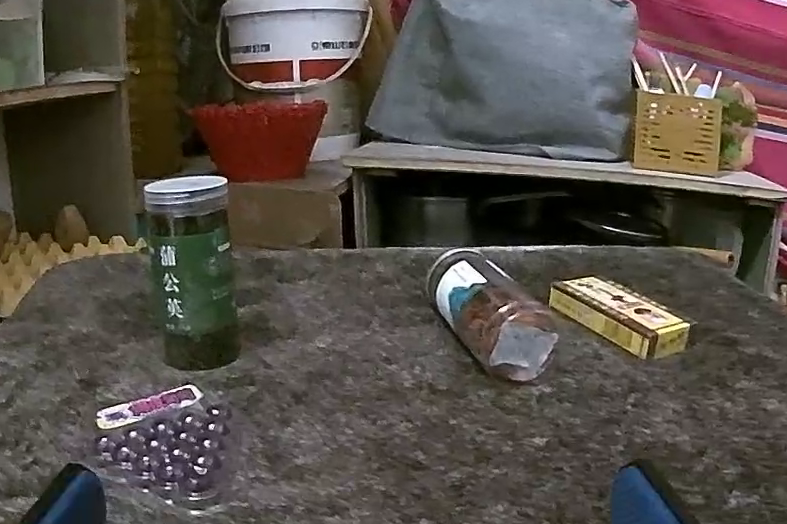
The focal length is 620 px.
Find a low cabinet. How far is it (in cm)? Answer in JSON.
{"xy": [565, 200], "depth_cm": 108.7}
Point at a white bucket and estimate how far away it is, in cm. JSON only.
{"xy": [295, 30], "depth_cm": 108.5}
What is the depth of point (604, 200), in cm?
105.5
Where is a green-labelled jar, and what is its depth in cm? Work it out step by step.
Pixel: (190, 273)
Edges: (149, 276), (233, 270)
Span in the image = √((233 − 149)² + (276 − 270)²) = 84 px
True span ≈ 5.9 cm
Distance = focal length × true span / span in the image = 620 × 5.9 / 84 = 43.5 cm
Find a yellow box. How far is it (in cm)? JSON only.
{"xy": [617, 315], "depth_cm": 44.3}
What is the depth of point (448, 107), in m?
1.100
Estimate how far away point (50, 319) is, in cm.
49.9
